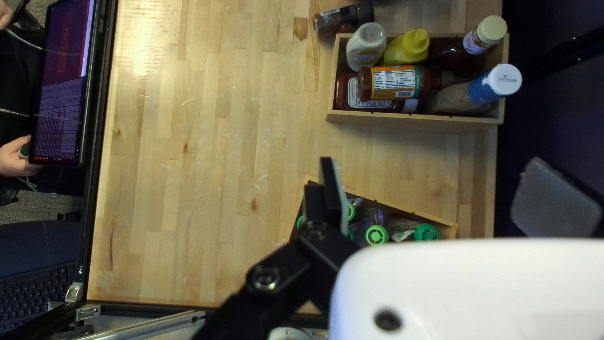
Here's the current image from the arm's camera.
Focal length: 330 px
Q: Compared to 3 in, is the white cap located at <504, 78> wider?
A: nope
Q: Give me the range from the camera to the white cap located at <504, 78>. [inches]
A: 16.8 in or so.
